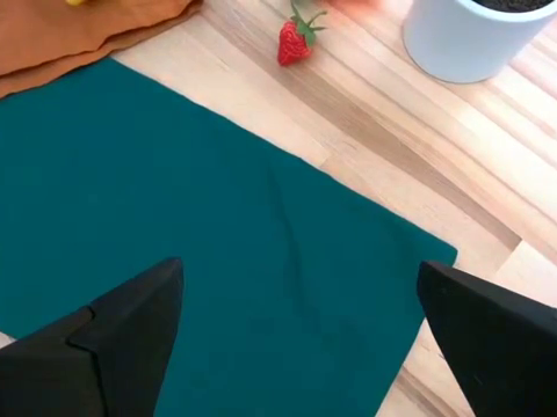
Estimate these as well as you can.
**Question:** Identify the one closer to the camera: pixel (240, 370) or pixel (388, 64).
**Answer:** Pretty sure it's pixel (240, 370).

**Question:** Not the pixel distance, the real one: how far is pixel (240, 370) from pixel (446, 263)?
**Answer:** Around 6.7 inches, point to point.

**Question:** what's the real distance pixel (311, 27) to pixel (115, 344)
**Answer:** Somewhere around 13.3 inches.

